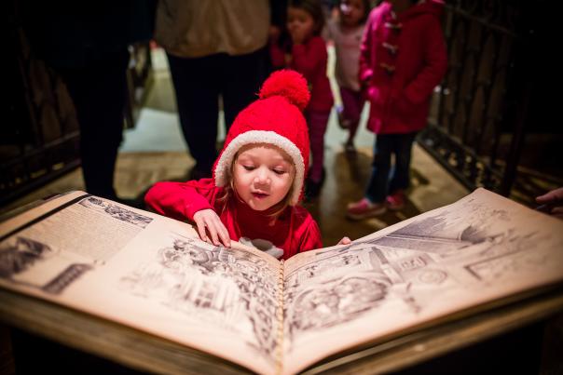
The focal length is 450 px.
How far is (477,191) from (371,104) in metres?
1.21

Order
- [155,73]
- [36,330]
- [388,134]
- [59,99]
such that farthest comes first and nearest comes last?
[155,73], [59,99], [388,134], [36,330]

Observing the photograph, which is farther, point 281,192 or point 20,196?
point 20,196

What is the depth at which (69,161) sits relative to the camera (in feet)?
8.69

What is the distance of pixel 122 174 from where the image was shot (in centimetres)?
254

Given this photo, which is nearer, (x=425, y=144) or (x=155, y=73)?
(x=425, y=144)

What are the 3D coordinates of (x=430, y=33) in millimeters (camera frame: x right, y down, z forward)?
(593, -614, 1779)

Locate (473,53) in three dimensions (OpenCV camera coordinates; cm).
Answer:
(111, -78, 258)

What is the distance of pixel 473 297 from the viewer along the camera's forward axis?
1.85 feet

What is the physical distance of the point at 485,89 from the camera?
2402 mm

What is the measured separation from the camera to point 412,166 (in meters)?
2.71

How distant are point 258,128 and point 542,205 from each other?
0.55 metres

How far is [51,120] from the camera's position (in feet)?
8.77

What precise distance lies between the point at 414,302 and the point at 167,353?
1.06 ft

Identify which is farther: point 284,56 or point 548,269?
point 284,56

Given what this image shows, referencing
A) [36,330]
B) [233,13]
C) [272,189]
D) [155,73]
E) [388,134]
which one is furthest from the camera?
[155,73]

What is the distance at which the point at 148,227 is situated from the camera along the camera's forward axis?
2.54 feet

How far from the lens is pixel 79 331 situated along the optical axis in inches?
20.6

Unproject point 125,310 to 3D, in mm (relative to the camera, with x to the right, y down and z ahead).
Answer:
(-195, 154, 558)

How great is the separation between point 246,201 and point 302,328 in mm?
359

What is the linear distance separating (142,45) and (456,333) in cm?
412

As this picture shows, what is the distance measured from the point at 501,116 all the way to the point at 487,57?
596 mm

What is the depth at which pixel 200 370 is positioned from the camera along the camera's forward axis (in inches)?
21.1
